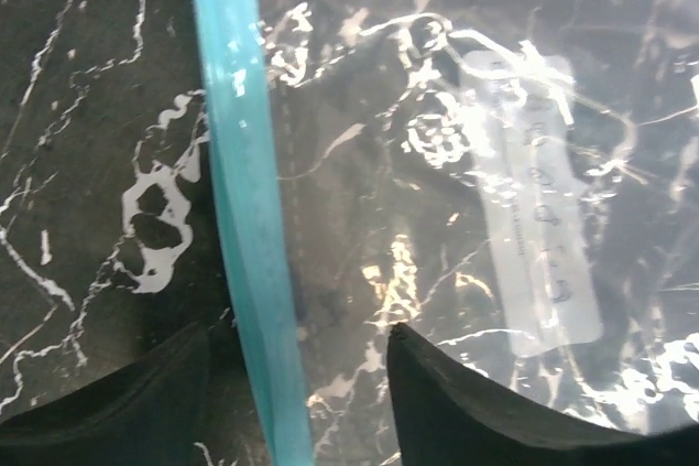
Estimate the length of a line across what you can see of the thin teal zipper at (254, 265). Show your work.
True size ≈ 2.1 cm
Opposite edges: (225, 269), (286, 261)
Size in the image = √((286 - 225)² + (269 - 261)²) = 62 px
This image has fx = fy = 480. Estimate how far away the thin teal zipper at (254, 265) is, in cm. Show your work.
Distance from the camera = focal length × true size / size in the image = 480 × 2.1 / 62 = 16.3 cm
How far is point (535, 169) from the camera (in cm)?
18.8
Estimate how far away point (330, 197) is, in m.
0.17
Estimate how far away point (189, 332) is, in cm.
12.8
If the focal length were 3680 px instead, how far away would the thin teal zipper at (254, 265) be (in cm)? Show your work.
Distance from the camera = focal length × true size / size in the image = 3680 × 2.1 / 62 = 124.6 cm
